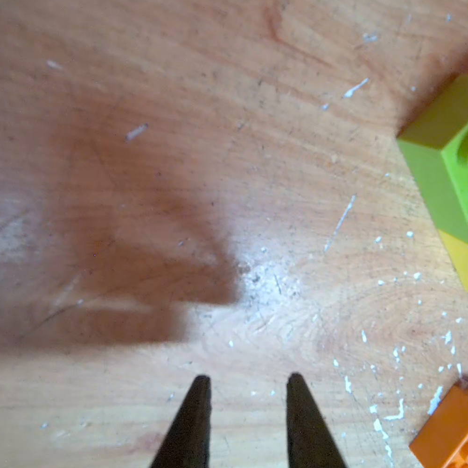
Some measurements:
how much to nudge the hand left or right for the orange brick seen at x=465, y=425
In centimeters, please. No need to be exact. Right by 12 cm.
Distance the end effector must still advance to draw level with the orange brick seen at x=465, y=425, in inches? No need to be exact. 2 in.
